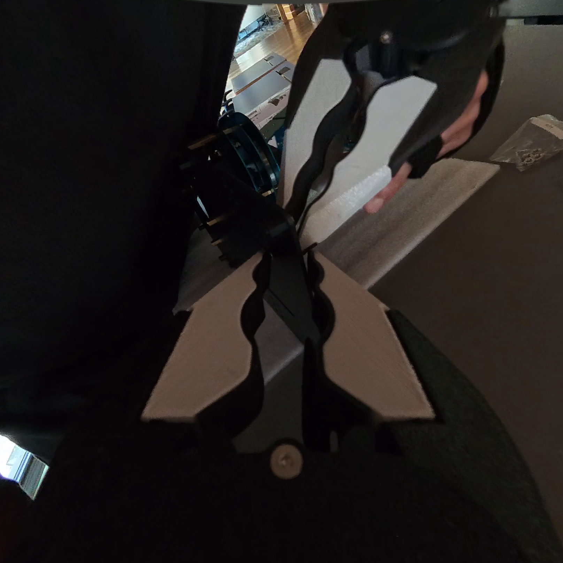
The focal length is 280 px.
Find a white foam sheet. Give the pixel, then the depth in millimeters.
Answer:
[407, 223], 244 millimeters

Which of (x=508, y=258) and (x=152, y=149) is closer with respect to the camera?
(x=508, y=258)

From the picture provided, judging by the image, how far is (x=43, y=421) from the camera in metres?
0.303

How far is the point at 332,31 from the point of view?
150mm

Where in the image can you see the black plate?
(286, 292)

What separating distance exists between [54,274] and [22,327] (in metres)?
0.045

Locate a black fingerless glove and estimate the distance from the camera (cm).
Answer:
(426, 159), 15.3 cm

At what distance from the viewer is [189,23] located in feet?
0.637

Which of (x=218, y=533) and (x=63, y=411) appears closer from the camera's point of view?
(x=218, y=533)

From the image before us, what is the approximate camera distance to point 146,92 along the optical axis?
18.6 cm

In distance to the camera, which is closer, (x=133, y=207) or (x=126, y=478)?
(x=126, y=478)

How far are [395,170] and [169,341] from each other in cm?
12.4

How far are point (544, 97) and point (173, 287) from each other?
1.406ft

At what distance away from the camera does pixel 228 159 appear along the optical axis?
270mm

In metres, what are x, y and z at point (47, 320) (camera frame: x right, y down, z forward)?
(-0.171, 0.029, 0.210)

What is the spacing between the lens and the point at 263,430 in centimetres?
19.1

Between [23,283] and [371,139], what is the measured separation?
0.727ft

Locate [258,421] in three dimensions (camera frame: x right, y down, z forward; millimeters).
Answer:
(-16, 98, 197)

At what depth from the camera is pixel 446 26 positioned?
12.1 centimetres

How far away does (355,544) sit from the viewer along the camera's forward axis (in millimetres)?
41
